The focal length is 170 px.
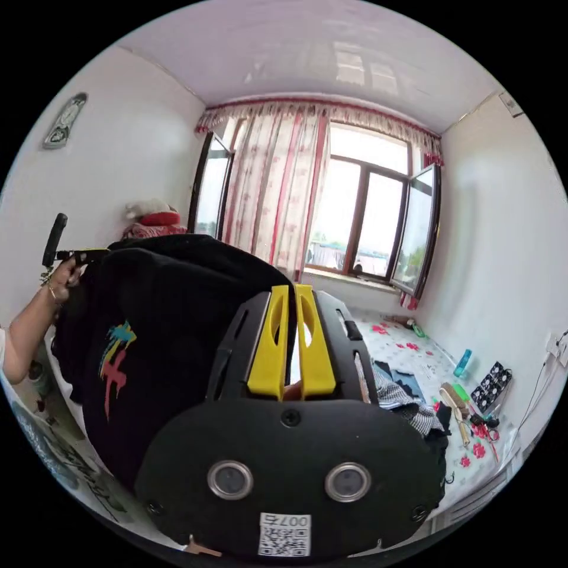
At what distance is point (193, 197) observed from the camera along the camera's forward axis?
1.52 meters

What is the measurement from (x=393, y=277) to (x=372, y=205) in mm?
987

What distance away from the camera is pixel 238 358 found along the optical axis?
6.9 centimetres

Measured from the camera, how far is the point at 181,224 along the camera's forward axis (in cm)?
149.5

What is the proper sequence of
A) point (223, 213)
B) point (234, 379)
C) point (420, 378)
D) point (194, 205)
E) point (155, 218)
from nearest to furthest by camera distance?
1. point (234, 379)
2. point (420, 378)
3. point (155, 218)
4. point (194, 205)
5. point (223, 213)

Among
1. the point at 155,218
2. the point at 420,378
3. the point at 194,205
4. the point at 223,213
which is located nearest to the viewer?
the point at 420,378

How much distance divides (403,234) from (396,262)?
394 millimetres

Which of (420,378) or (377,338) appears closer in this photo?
(420,378)

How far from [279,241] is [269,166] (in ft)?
2.96

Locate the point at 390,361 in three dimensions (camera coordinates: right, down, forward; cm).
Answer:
(77.8, 52.5, 100.1)

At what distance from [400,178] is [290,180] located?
151.8 cm

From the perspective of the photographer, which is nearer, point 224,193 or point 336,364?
point 336,364

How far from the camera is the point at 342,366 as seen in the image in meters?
0.06

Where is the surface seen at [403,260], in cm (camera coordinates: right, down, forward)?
(149.7, -36.2, 175.1)

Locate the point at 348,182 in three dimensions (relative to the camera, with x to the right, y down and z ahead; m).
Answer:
(0.801, -1.337, 1.742)

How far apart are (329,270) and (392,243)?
941mm

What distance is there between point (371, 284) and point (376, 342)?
81.8 centimetres

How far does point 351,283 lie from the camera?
1.86 m

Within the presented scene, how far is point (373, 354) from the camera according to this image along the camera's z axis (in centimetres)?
110.5

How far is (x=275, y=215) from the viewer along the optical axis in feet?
5.69

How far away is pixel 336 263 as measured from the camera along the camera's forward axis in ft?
6.80

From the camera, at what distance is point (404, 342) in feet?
4.29

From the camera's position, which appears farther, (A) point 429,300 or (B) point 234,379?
(A) point 429,300
